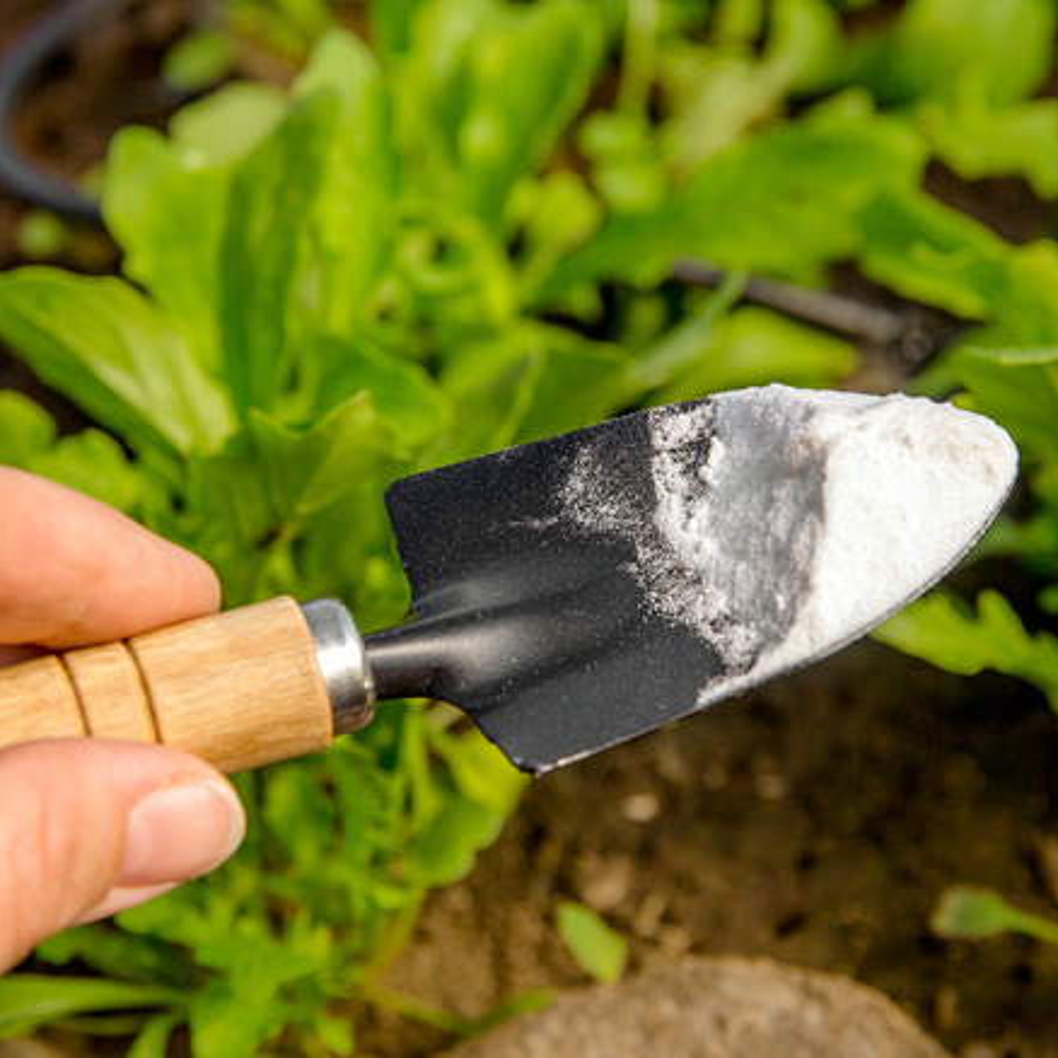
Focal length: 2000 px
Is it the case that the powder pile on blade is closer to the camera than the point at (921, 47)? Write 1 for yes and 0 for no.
1

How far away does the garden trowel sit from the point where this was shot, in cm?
31.2

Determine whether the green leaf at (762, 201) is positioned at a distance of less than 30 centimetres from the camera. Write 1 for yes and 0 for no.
0

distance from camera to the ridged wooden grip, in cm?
28.3

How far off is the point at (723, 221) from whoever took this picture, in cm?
44.2

